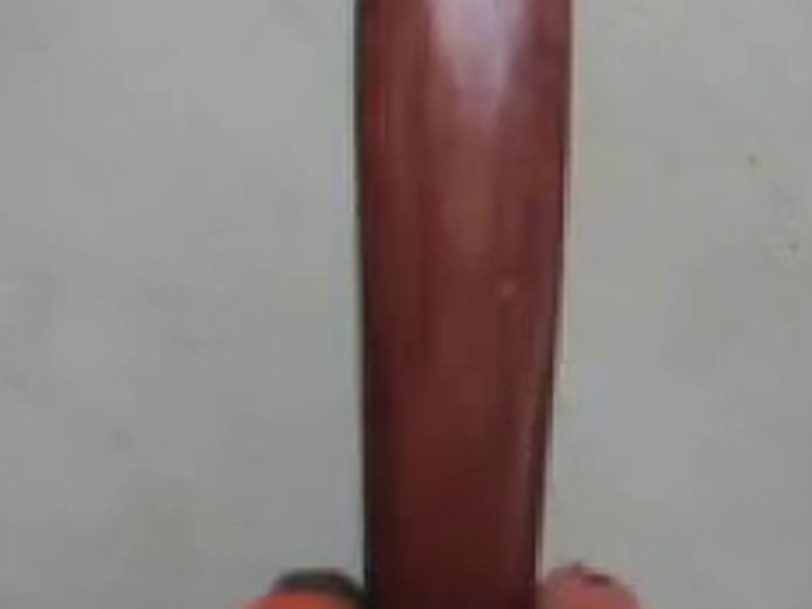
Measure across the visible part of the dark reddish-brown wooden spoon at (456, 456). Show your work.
Physical span ≈ 1.1 cm
Endpoints: (365, 456), (544, 456)
Span in the image = 544 − 365 = 179 px
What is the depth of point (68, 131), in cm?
21.2
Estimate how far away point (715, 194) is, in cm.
27.0
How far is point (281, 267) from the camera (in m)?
0.226
